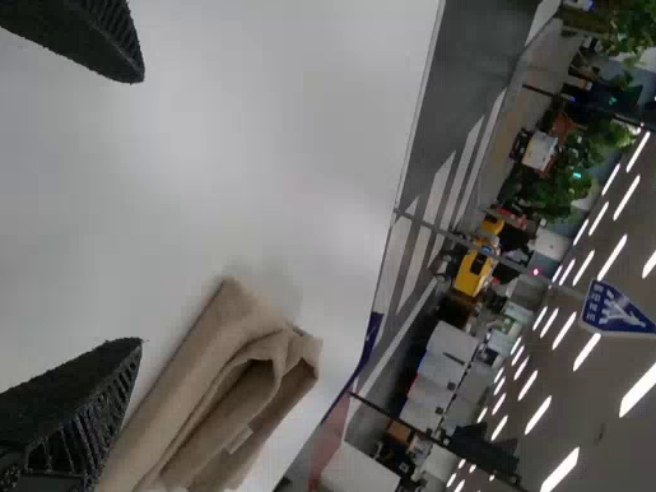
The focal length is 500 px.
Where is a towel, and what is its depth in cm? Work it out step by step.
Position in the image: (243, 367)
Edge pixels: (164, 487), (279, 316)
Span in pixels = sqrt((279 - 164)^2 + (487 - 316)^2) = 206 px
True span: about 17.7 cm
Depth = focal length * true span / span in pixels = 500 * 17.7 / 206 = 43.0 cm
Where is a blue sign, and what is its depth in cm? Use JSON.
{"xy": [612, 315], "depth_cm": 321.5}
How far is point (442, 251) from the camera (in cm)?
737.1
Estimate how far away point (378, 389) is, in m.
7.509
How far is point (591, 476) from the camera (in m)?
5.182
